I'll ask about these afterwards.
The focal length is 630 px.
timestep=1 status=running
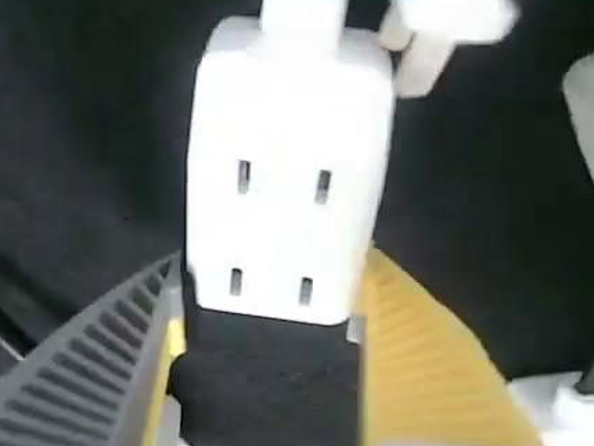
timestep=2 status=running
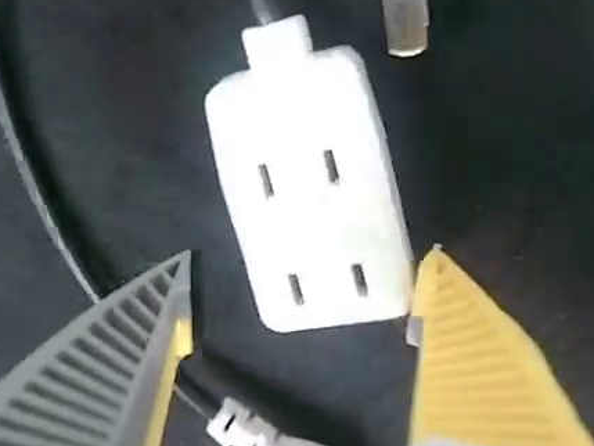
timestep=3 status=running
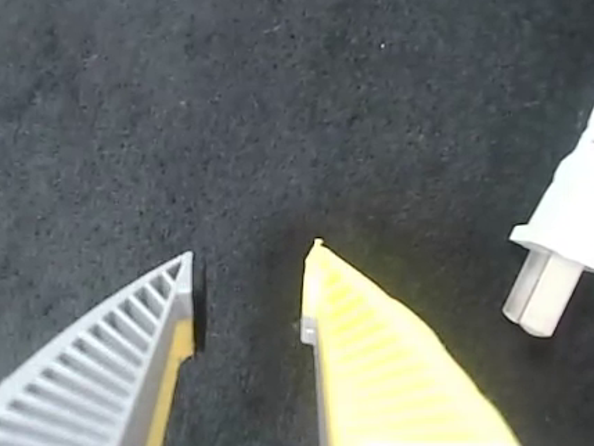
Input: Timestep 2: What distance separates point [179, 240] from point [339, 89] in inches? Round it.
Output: The distance separating point [179, 240] and point [339, 89] is roughly 2 in.
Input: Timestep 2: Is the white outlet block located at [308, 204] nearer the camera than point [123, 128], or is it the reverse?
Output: Of point [123, 128] and the white outlet block located at [308, 204], the one nearer the lens is the white outlet block located at [308, 204].
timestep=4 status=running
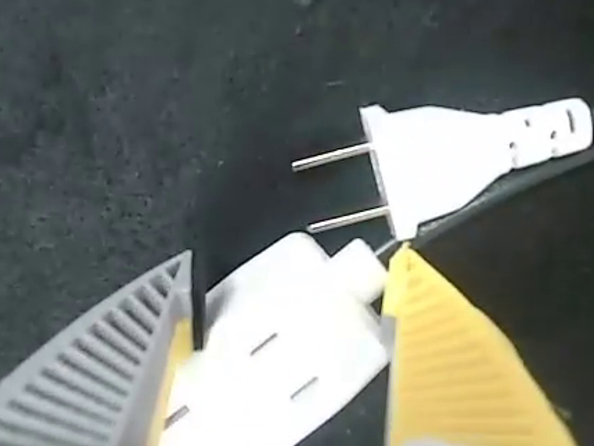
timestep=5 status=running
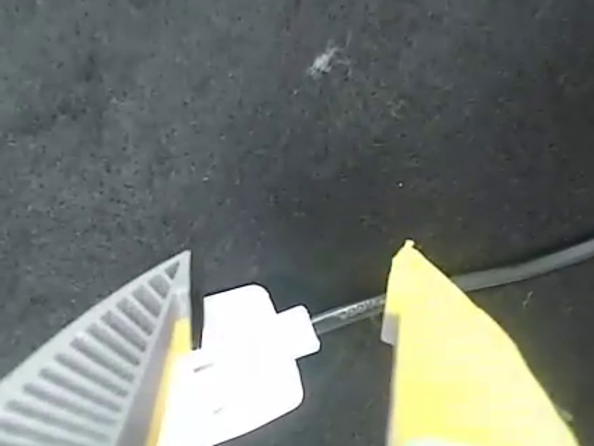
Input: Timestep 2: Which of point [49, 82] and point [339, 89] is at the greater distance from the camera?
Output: Of the pair point [49, 82] and point [339, 89], the one farther out is point [49, 82].
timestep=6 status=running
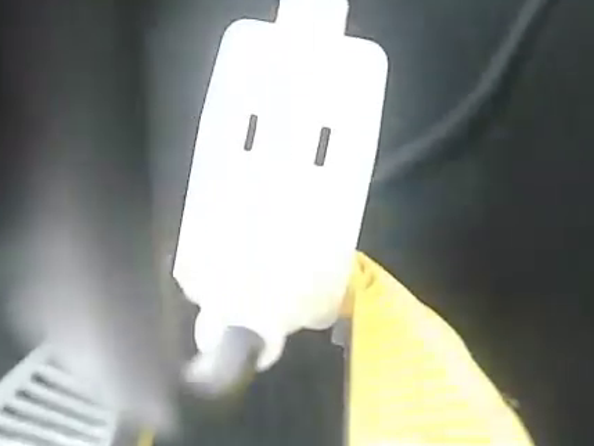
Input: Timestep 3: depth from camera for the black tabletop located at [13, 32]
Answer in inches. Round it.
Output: From the look of it, the black tabletop located at [13, 32] is 6 in from the camera.
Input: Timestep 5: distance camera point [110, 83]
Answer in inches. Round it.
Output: The camera is separated from point [110, 83] by 5 in.
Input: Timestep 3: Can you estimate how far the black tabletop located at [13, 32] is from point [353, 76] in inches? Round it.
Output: The estimated distance from the black tabletop located at [13, 32] to point [353, 76] is 3 in.
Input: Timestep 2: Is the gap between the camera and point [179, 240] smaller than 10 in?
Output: yes
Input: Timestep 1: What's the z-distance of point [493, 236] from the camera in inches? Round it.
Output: The distance between the camera and point [493, 236] comes out to 5 in.
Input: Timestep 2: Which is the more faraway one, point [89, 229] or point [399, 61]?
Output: Between point [89, 229] and point [399, 61], the greater distance from the camera belongs to point [89, 229].
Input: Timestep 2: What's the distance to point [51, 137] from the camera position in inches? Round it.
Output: The depth of point [51, 137] is 5 in.
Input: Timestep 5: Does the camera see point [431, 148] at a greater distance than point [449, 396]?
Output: yes
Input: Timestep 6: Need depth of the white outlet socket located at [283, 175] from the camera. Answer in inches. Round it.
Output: The white outlet socket located at [283, 175] sits 4 in from the camera.
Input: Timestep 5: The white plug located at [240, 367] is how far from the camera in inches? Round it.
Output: The range from the camera to the white plug located at [240, 367] is 6 in.
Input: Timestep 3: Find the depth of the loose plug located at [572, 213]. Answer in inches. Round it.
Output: Looking through the camera, the loose plug located at [572, 213] is about 5 in away.
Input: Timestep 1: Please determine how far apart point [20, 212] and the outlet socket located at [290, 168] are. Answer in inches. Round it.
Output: The real-world distance between point [20, 212] and the outlet socket located at [290, 168] is approximately 2 in.
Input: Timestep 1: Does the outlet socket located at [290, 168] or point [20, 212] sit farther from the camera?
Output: Between the outlet socket located at [290, 168] and point [20, 212], the object deeper in the scene is point [20, 212].
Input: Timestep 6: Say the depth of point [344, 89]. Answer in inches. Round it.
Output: Looking through the camera, point [344, 89] is about 4 in away.
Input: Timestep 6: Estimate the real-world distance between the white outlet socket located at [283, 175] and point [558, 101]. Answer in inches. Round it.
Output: In the real scene, the white outlet socket located at [283, 175] and point [558, 101] are separated by 5 in, point to point.
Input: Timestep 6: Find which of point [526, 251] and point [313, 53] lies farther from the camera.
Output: Seen from the camera, of point [526, 251] and point [313, 53] the further one is point [526, 251].
